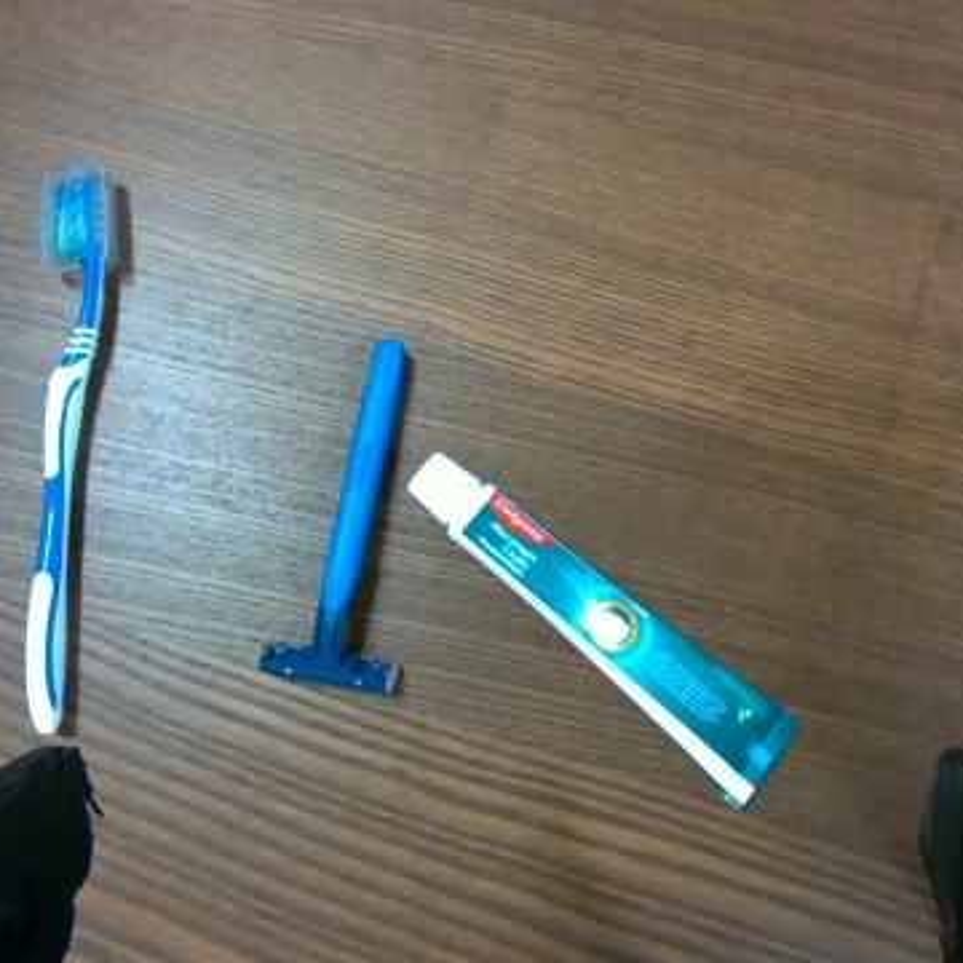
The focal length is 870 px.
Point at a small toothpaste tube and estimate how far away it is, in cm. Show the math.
Location: (728, 723)
Opposite edges: (443, 455), (772, 769)
Size in the image = sqrt((772 - 443)**2 + (769 - 455)**2) = 455 px
True size ~ 14.2 cm
Depth = focal length * true size / size in the image = 870 * 14.2 / 455 = 27.2 cm
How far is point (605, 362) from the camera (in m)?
0.297
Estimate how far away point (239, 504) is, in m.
0.286
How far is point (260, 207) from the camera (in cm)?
30.4
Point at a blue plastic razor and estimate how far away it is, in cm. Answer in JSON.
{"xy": [325, 659], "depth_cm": 26.7}
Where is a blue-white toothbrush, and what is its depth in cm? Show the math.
Location: (73, 226)
Opposite edges: (65, 697), (79, 165)
Size in the image = sqrt((79 - 65)**2 + (697 - 165)**2) = 532 px
True size ~ 18.0 cm
Depth = focal length * true size / size in the image = 870 * 18.0 / 532 = 29.4 cm
